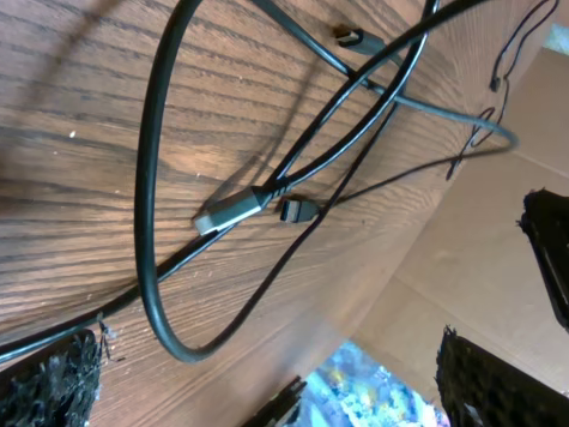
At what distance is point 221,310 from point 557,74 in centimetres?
91.3

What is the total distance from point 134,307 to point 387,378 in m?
1.003

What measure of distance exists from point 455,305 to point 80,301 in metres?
0.931

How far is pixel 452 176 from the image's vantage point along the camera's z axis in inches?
31.86

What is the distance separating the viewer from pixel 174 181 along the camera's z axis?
0.454 ft

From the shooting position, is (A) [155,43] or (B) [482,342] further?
(B) [482,342]

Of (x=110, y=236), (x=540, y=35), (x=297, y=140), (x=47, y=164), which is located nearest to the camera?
(x=47, y=164)

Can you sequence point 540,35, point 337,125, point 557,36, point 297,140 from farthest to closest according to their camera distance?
point 557,36 → point 540,35 → point 337,125 → point 297,140

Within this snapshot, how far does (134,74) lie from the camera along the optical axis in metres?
0.103

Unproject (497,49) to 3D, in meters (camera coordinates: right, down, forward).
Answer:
(0.254, -0.195, 0.469)

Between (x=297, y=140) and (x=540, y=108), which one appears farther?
(x=540, y=108)

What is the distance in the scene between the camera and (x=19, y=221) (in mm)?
99

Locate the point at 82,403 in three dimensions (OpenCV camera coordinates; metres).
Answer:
(-0.046, 0.043, 0.086)

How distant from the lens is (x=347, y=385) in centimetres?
106.7

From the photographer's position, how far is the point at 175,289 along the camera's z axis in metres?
0.181

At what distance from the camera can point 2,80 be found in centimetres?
7.9

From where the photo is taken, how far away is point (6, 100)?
0.081m

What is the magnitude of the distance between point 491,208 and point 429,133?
551 mm

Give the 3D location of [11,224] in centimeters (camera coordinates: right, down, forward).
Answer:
(-7.0, 0.3, 9.7)

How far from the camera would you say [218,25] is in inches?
4.57

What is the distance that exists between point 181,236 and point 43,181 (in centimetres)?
6.9

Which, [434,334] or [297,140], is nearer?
[297,140]
